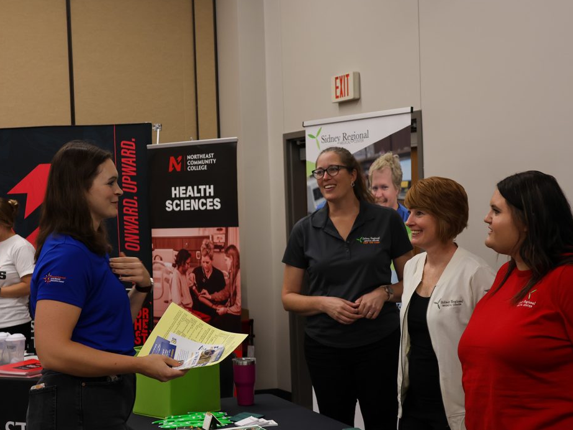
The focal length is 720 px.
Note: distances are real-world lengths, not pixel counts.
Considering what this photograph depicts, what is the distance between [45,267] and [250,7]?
15.6 feet

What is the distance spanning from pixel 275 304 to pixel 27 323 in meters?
2.13

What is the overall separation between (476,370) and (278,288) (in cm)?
418

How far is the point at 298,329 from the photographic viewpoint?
5720 mm

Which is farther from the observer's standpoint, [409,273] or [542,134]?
[542,134]

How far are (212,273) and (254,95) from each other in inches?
69.1

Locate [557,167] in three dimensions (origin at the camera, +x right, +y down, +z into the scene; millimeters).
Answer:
(1295, -227, 3446)

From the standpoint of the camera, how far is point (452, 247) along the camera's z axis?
8.62ft

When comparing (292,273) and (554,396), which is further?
(292,273)

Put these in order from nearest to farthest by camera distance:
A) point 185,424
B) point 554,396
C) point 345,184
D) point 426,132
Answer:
point 554,396 → point 185,424 → point 345,184 → point 426,132

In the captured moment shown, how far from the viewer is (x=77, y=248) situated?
1738 mm

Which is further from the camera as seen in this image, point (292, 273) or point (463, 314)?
point (292, 273)

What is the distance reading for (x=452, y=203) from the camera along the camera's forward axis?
2.61m

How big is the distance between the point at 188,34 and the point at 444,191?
436 centimetres

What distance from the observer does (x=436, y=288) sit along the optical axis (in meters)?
2.46

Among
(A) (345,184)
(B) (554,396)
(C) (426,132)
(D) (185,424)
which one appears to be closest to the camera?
(B) (554,396)

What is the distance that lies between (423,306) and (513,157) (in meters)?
1.53

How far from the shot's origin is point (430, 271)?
2606 mm

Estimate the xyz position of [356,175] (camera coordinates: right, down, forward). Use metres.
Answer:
(0.31, -0.18, 3.21)

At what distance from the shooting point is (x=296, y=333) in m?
5.74

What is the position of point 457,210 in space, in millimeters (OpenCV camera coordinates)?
(624, -15, 2625)

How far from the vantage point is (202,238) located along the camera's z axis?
5049mm

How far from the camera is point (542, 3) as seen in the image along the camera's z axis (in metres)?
3.51
